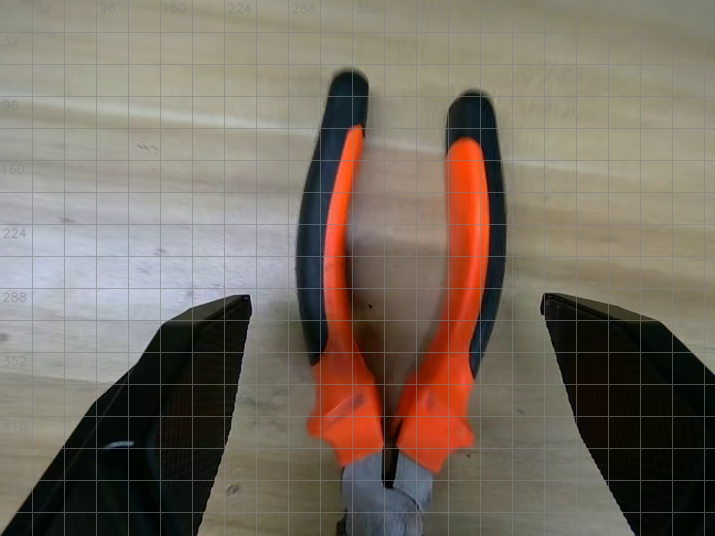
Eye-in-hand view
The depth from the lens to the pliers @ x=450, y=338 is 11 centimeters.
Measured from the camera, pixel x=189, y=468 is 7 centimeters away.
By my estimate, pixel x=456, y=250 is 13 centimeters from the camera.
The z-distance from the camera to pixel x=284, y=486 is 12 centimeters.
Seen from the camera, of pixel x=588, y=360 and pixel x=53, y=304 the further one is pixel x=53, y=304.
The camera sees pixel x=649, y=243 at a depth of 14 centimeters.
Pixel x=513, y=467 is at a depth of 12 centimeters.
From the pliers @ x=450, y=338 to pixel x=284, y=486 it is 6 centimeters.
